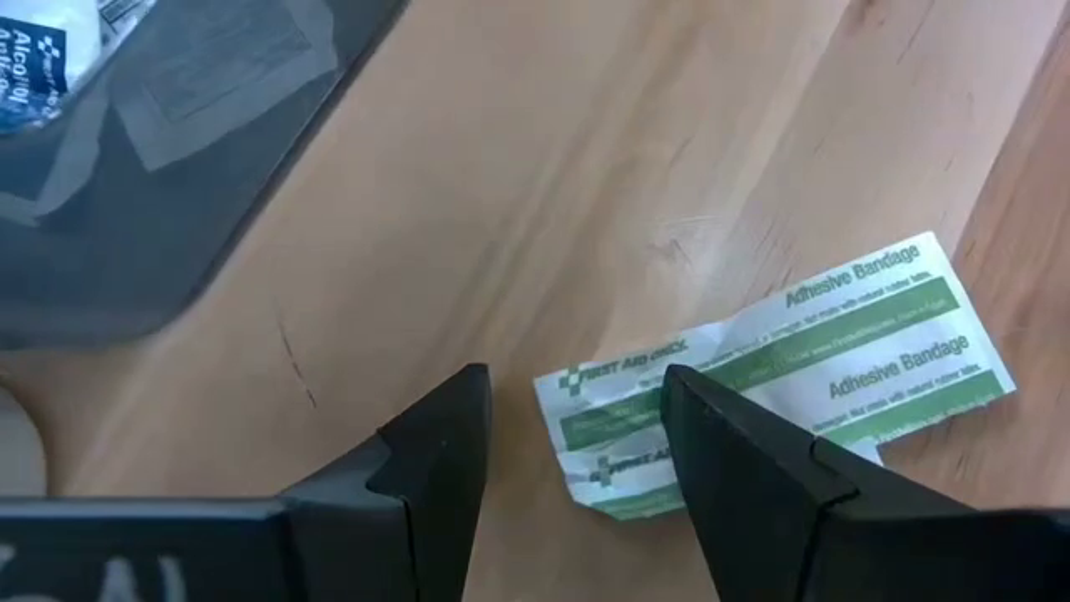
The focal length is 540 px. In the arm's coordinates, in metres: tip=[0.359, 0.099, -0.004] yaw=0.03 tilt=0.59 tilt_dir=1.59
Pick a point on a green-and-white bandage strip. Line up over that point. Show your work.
Green-and-white bandage strip: pixel (786, 368)
Spot straight below the gripper: (588, 400)
Offset right in the image ≈ 0.038 m
Offset up in the image ≈ 0.006 m
Image right, in the arm's axes = (cos(yaw), sin(yaw)) = (cos(0.03), sin(0.03)) = (1.000, 0.030)
Image up, in the arm's axes = (-sin(yaw), cos(yaw)) = (-0.030, 1.000)
Move = offset right × image right + offset up × image up = 0.038 × (1.000, 0.030) + 0.006 × (-0.030, 1.000) = (0.038, 0.007) m
Target = tip + move = (0.359, 0.099) + (0.038, 0.007) = (0.397, 0.106) m
Length of the move = √(0.038² + 0.007²) = 0.039 m
Lined up before moving (within 0.02 m)? 0.039 ≥ 0.02, so no
